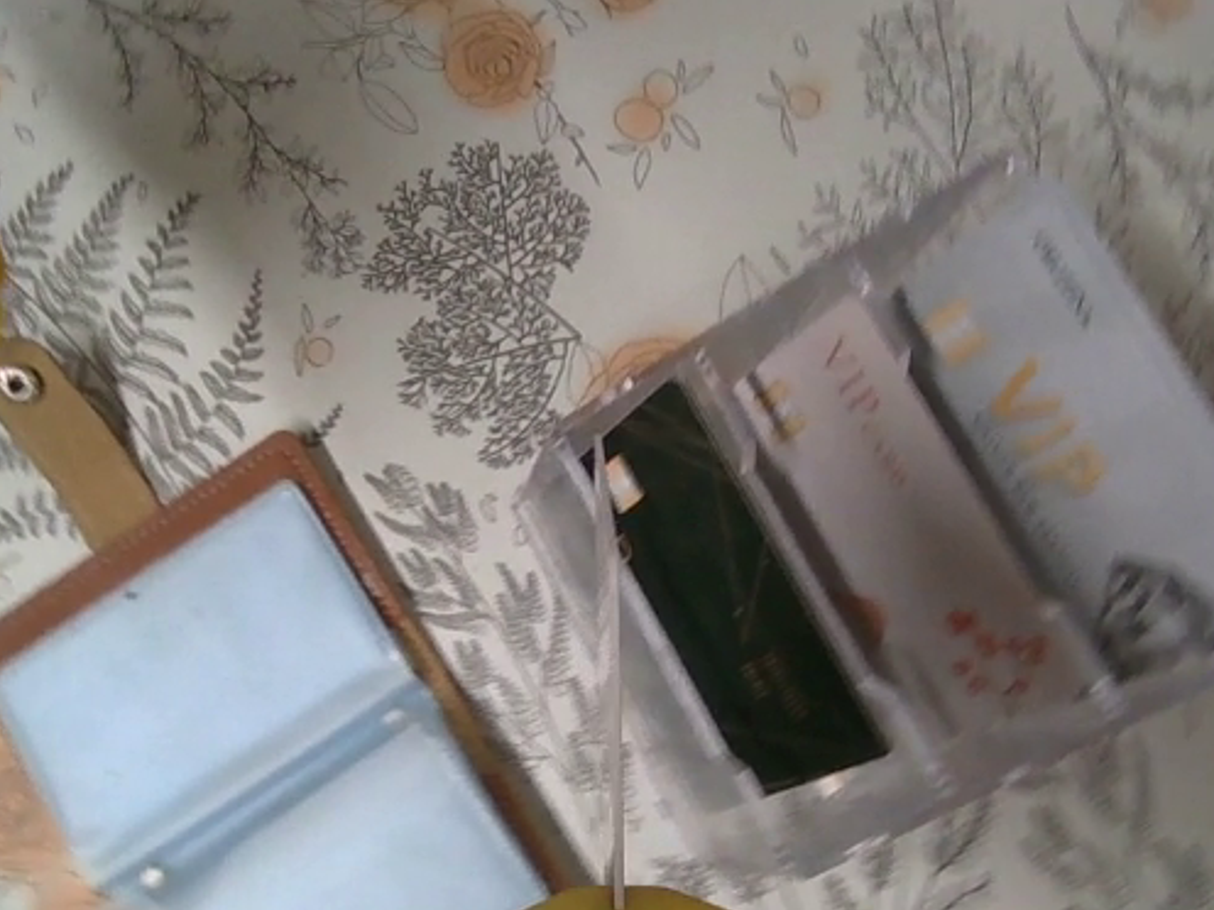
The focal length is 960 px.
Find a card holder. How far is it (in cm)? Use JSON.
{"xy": [265, 766], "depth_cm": 22.8}
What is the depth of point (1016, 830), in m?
0.23
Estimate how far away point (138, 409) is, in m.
0.25
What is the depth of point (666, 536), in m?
0.21
